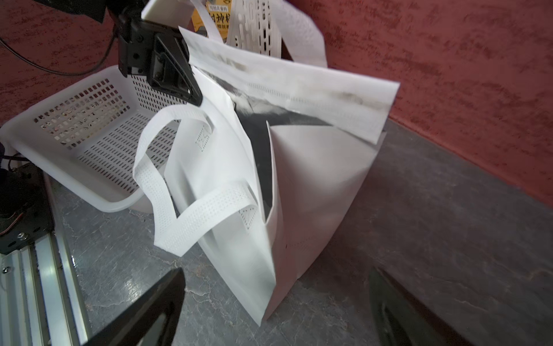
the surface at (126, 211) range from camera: 37.9 cm
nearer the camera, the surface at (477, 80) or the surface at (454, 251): the surface at (454, 251)
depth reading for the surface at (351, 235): 35.0 cm
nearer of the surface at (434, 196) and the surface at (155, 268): the surface at (155, 268)
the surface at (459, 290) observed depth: 30.1 cm
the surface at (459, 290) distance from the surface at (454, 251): 6.0 cm
